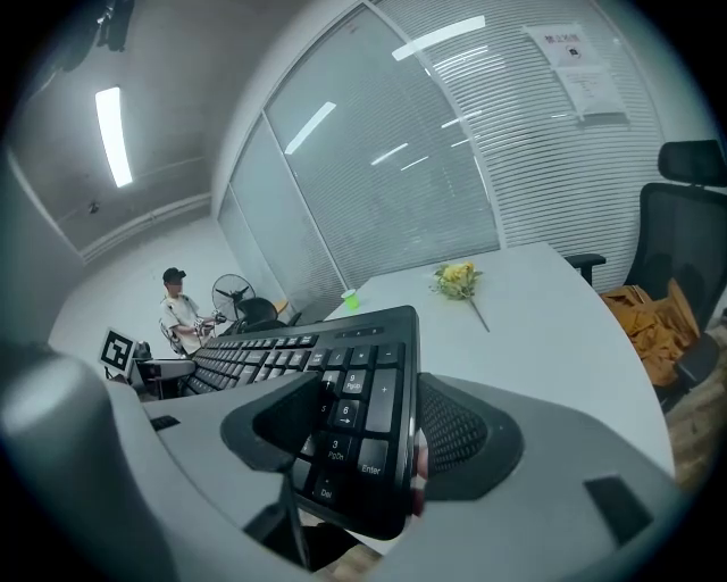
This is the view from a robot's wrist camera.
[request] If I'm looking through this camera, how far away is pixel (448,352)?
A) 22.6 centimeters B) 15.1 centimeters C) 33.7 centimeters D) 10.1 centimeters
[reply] C)
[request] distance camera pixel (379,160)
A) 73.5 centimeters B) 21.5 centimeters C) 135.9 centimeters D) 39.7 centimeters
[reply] A)
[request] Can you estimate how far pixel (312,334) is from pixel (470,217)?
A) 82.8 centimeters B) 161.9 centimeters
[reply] A)
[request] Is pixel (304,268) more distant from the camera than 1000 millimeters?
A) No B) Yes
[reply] B)
